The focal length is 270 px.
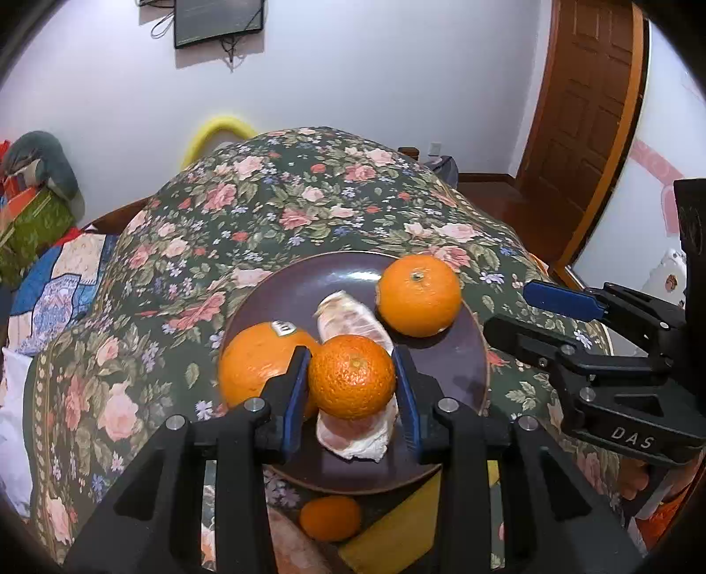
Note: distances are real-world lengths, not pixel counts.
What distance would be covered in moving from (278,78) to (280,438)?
1364 millimetres

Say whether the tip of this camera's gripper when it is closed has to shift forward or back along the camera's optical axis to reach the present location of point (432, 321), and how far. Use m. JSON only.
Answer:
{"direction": "forward", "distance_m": 0.047}

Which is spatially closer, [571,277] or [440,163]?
[571,277]

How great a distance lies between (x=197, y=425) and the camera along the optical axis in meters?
0.07

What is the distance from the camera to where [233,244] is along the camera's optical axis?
34.4 centimetres

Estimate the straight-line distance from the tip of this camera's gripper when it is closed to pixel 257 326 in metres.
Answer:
0.06

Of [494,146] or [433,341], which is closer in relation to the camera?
[433,341]

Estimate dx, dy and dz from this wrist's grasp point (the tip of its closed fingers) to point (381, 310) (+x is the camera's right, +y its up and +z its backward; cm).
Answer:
(2.0, 1.7, -6.2)

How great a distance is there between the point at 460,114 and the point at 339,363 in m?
1.84

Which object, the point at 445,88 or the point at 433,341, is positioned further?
the point at 445,88

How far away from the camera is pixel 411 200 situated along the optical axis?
1.326 ft

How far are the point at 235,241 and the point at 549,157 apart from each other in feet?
6.97

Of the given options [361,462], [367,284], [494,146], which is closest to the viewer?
[361,462]

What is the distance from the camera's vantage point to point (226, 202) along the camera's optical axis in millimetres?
399

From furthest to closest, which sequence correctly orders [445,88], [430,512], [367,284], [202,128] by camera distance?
[445,88] → [202,128] → [367,284] → [430,512]

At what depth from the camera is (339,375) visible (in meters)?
0.10

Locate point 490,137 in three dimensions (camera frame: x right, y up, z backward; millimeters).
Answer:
(995, 1076, -1591)

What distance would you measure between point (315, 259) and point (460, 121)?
1.75m

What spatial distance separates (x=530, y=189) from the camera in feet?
5.65

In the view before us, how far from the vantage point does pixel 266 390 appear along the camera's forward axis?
3.36 inches

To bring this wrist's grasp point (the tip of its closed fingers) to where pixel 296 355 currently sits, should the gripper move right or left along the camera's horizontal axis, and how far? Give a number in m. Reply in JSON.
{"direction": "left", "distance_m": 0.023}

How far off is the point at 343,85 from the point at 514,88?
129.0 centimetres

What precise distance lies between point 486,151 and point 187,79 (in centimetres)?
195.3

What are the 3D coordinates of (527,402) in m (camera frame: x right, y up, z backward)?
(0.130, -0.088, -0.160)

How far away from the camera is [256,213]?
1.238ft

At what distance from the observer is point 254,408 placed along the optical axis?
72 mm

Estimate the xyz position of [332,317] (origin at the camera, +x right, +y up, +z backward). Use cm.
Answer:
(-1.3, -2.1, -17.3)
